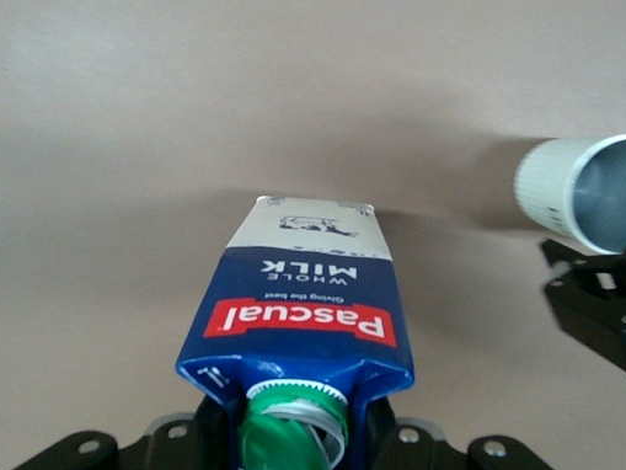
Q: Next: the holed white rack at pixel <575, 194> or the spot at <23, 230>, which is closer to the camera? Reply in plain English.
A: I don't see any holed white rack in this image.
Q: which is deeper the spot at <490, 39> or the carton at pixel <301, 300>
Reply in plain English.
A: Farther: the spot at <490, 39>
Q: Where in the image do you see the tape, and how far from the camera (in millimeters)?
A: This photo doesn't show any tape.
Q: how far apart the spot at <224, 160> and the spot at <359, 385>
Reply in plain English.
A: ~309 millimetres
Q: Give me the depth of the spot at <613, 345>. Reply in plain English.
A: It's roughly 232 millimetres from the lens.
